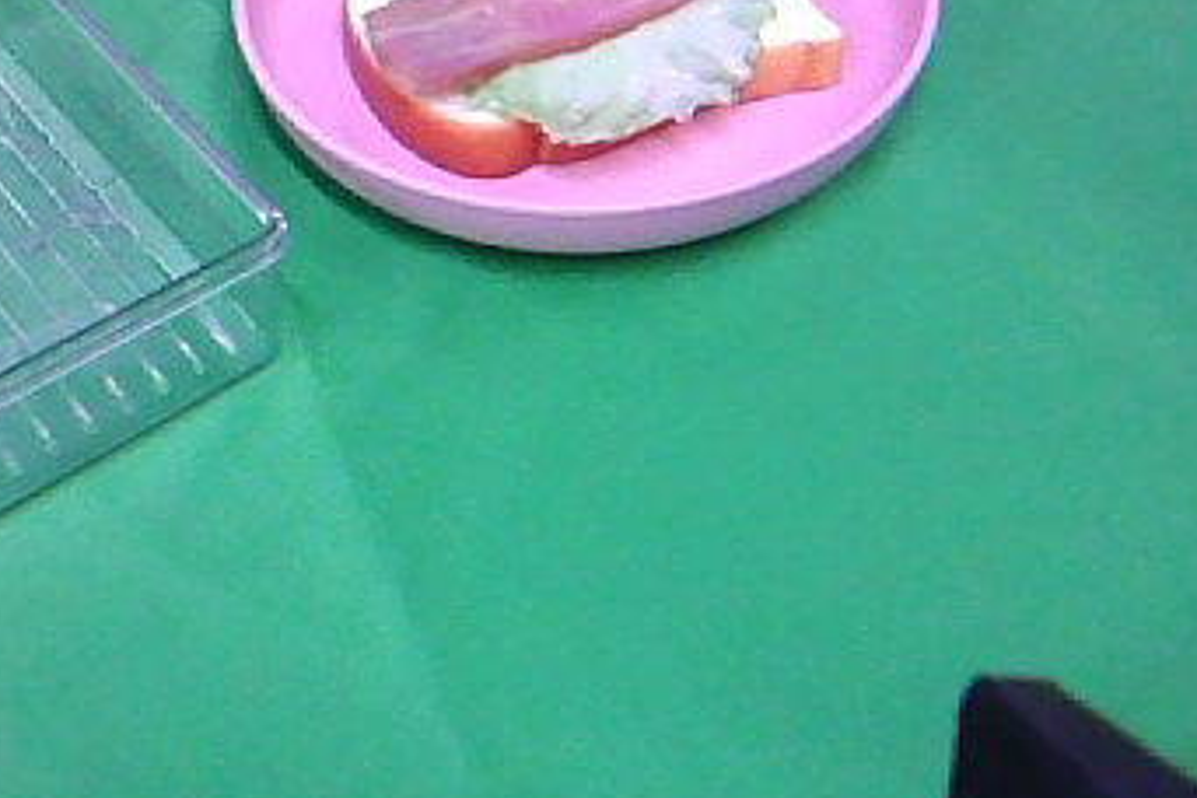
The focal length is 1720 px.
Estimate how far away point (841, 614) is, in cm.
41.1
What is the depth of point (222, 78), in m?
0.543
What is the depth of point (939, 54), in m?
0.540
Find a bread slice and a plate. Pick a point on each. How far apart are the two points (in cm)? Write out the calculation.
Bread slice: at (460, 134), depth ≈ 49.7 cm
Plate: at (701, 176), depth ≈ 50.0 cm
Offset across the image ≈ 7.1 cm
Depth offset = 50.0 − 49.7 = 0.3 cm
Total distance = √(offset across the image² + depth offset²) = √(7.1² + 0.3²) = 7.1 cm
